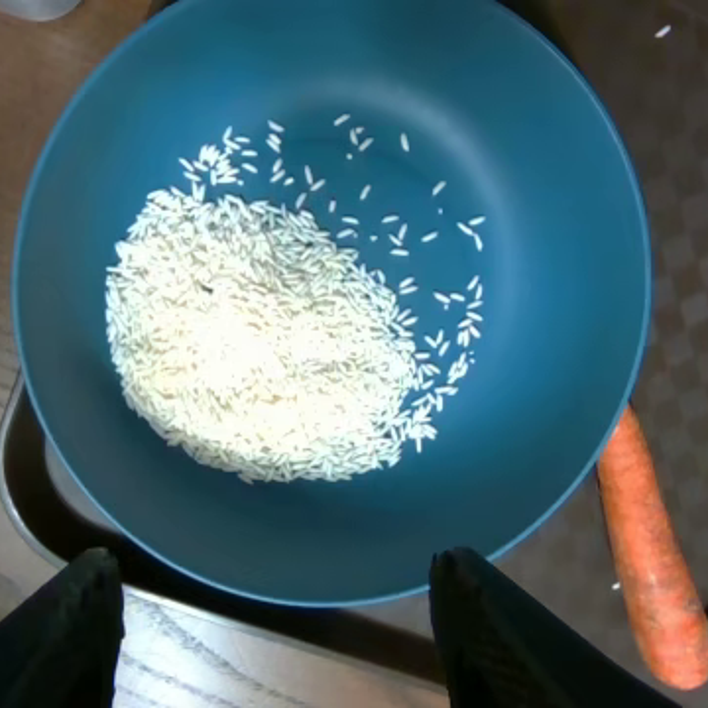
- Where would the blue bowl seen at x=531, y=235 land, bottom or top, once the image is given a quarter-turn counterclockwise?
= top
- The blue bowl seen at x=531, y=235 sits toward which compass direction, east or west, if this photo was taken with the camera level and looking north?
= east
